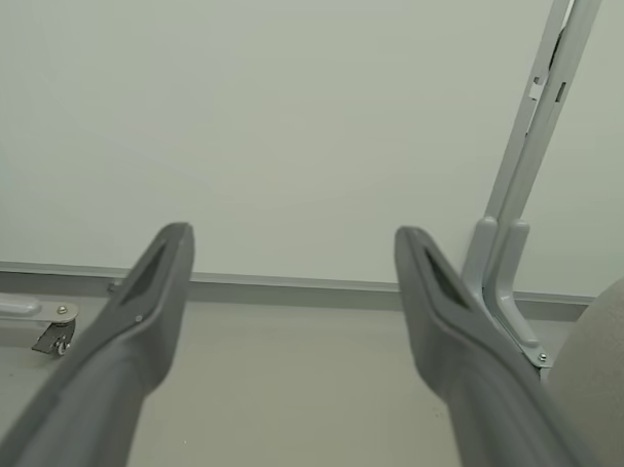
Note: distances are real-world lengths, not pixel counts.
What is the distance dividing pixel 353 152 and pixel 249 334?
0.374 m

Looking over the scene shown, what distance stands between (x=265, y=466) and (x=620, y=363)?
0.459 metres

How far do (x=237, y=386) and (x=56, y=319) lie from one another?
302 millimetres

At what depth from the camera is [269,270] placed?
36.98 inches

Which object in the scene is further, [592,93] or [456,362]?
[592,93]

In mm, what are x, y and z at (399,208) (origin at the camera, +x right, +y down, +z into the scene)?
(156, -46, 923)

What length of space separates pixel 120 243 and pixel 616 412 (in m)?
0.759

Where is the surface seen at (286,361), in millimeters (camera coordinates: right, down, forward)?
(-45, 219, 869)

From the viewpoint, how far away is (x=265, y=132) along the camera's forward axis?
2.673ft

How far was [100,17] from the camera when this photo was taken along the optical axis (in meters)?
0.690

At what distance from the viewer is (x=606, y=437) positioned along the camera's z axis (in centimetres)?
61.9

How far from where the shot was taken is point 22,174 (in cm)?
77.7

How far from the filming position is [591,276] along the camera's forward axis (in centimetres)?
106.1

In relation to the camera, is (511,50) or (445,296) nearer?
(445,296)

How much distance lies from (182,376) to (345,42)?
584mm

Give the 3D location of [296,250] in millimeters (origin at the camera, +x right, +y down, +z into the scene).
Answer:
(-29, 31, 929)

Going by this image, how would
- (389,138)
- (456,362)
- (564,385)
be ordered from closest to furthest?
(456,362)
(564,385)
(389,138)

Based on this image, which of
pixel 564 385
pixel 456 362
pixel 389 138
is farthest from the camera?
pixel 389 138

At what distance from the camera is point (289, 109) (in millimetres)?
803

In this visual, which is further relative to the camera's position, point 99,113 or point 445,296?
point 99,113

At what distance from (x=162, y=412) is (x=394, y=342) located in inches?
17.34

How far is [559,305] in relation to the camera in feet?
3.561

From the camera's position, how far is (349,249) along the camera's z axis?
0.948 meters
